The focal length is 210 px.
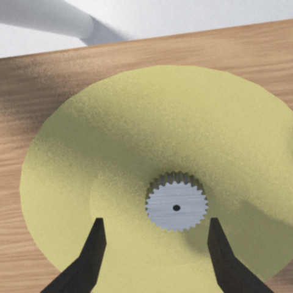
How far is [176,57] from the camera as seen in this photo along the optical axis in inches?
5.93

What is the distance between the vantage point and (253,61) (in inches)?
5.85

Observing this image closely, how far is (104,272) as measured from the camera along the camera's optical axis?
0.758 ft

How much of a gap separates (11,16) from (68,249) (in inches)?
15.61

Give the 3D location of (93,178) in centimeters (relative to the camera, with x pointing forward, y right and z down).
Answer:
(19.1, -4.7, 2.9)

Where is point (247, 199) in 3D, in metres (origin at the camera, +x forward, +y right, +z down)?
(0.193, 0.094, 0.050)

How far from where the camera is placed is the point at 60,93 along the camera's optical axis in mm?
166

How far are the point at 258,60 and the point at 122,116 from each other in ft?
0.35

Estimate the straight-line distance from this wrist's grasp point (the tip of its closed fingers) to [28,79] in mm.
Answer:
145

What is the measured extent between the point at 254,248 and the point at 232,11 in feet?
2.65

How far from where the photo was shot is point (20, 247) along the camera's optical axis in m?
0.24

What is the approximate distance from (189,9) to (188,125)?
2.471 ft

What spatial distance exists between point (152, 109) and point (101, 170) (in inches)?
2.88

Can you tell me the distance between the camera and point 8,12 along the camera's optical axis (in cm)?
36.2

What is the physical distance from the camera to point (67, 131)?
6.42 inches

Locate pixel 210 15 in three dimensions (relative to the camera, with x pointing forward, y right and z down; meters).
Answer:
(0.743, 0.228, -0.469)

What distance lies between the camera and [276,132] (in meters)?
0.15

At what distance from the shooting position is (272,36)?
141 millimetres

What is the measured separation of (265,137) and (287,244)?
0.393 feet
